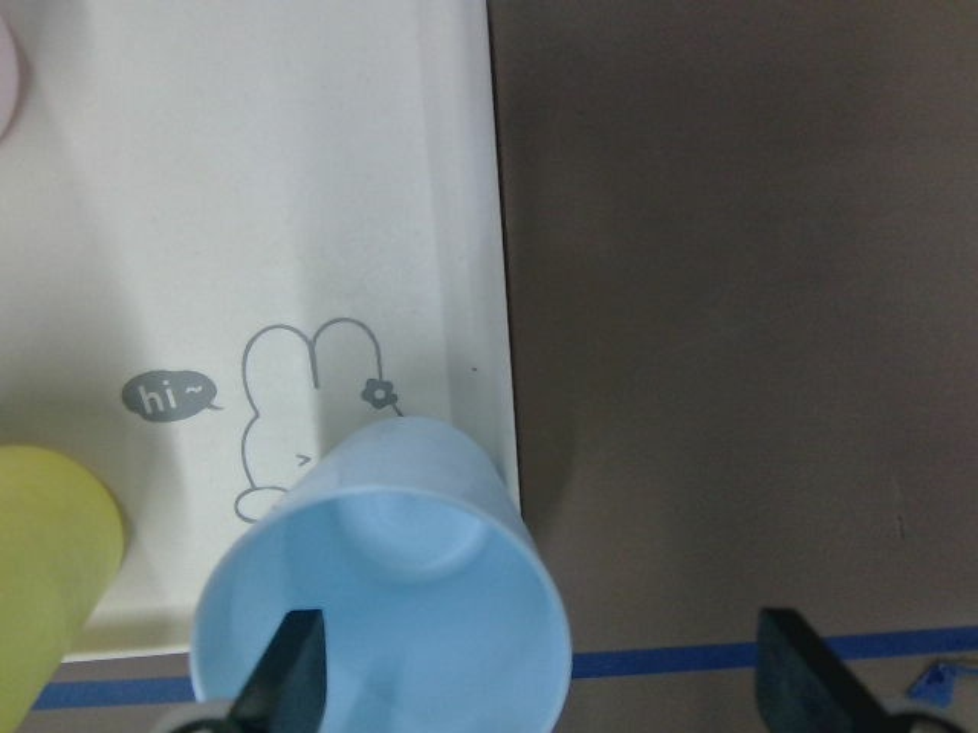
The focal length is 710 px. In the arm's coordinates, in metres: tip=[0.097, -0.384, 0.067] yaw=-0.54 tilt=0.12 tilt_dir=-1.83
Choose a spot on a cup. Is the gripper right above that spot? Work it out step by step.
Cup: at (402, 538)
Spot straight below the gripper: (547, 622)
Error right in the picture ≈ -0.039 m
Error up in the picture ≈ -0.008 m (measured parallel to the ground, though from here the point appears above the landing spot)
Picture right, in the arm's axes = (cos(yaw), sin(yaw)) = (cos(-0.54), sin(-0.54)) = (0.858, -0.514)
Picture up, in the arm's axes = (-sin(yaw), cos(yaw)) = (0.514, 0.858)
Move = error right * picture right + error up * picture up = -0.039 * (0.858, -0.514) + (-0.008) * (0.514, 0.858) = (-0.038, 0.013) m
New position = tip + move = (0.097, -0.384) + (-0.038, 0.013) = (0.059, -0.371) m
Length of the move = sqrt((-0.038)^2 + 0.013^2) = 0.040 m
Lined up (within 0.02 m)? 0.040 >= 0.02, so no
